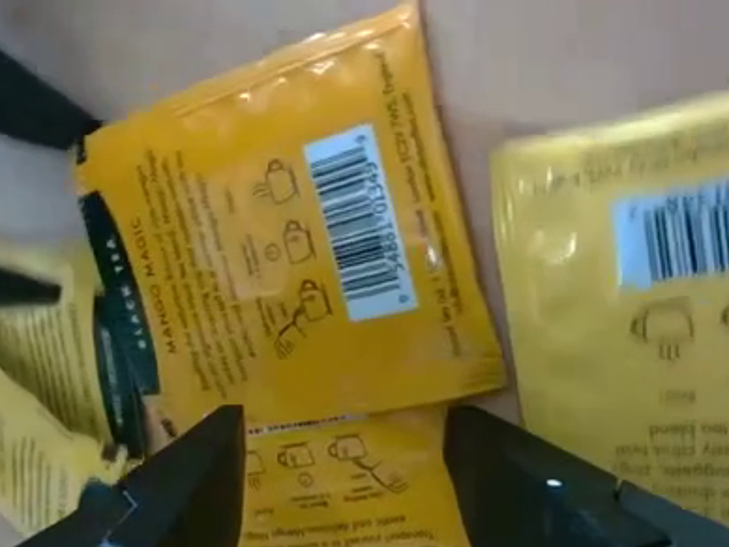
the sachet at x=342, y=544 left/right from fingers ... Left 3 mm.
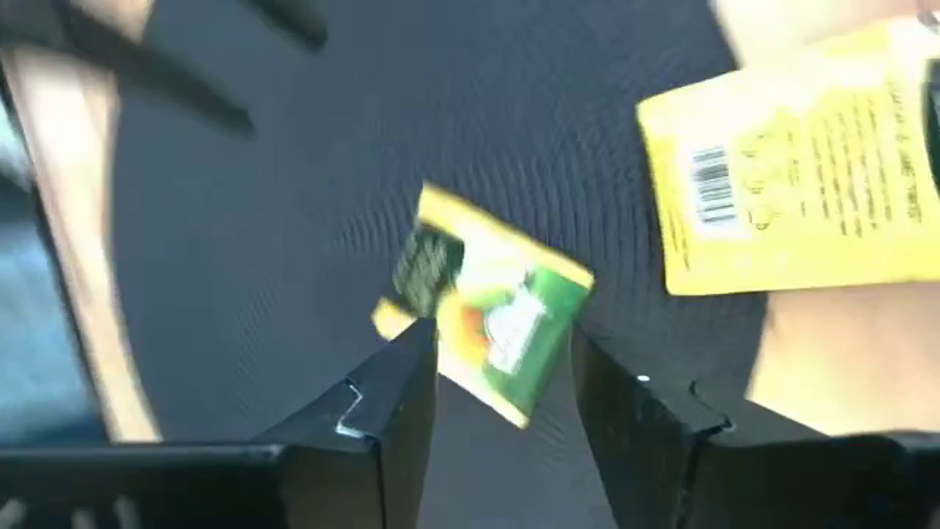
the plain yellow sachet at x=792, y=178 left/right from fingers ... Right 79 mm.
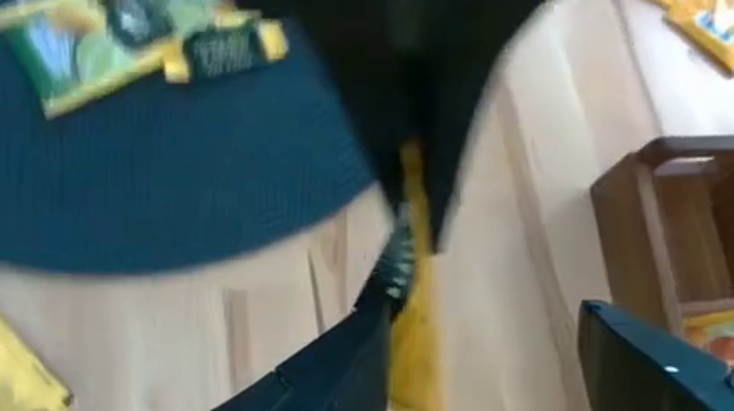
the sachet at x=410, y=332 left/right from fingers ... Left 17 mm.
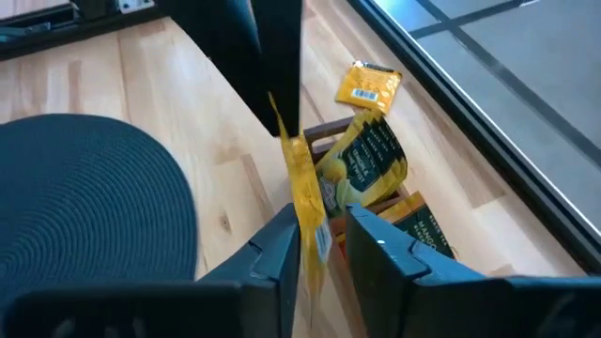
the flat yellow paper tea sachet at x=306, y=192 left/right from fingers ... Left 8 mm.
